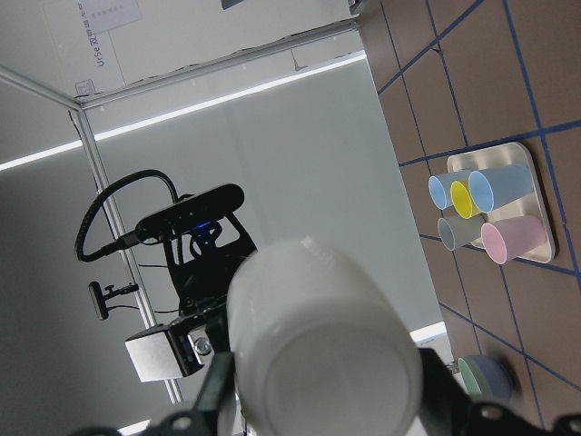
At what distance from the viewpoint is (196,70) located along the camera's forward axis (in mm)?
1347

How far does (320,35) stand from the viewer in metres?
1.36

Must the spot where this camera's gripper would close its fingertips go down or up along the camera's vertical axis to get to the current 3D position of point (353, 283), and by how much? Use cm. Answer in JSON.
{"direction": "up", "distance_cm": 3.5}

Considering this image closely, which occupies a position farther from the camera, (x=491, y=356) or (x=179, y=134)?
(x=179, y=134)

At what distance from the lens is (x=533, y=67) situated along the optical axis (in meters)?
0.64

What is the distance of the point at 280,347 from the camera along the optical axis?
0.434 ft

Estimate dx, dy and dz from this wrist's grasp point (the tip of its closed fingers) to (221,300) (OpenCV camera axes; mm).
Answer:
(-57, -5, 112)

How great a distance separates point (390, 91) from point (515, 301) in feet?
2.21

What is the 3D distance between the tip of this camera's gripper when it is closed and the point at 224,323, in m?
0.07

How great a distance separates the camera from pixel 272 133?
2.40 meters

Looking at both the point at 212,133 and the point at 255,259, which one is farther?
the point at 212,133

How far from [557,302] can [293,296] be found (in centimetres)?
79.5

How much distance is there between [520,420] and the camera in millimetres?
105

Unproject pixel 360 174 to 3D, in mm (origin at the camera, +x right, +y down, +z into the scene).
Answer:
(395, -249, 2439)

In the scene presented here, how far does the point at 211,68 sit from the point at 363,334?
1352 millimetres

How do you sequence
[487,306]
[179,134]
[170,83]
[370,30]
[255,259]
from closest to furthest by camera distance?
[255,259] → [487,306] → [370,30] → [170,83] → [179,134]

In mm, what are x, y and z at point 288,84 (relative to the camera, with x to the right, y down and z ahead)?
(-24, -755, 2378)

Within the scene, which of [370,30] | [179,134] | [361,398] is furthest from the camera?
[179,134]

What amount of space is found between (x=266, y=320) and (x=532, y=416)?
1.12m

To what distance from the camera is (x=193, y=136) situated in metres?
2.38

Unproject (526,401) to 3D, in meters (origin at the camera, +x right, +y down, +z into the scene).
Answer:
(0.558, 0.439, 1.003)

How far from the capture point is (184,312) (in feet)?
0.93

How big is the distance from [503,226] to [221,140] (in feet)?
6.16

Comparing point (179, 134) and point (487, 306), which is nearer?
point (487, 306)

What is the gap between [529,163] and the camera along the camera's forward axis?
2.322ft

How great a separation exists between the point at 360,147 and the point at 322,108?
31.1cm

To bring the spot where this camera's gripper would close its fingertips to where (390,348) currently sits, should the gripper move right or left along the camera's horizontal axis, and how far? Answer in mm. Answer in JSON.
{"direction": "right", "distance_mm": 19}
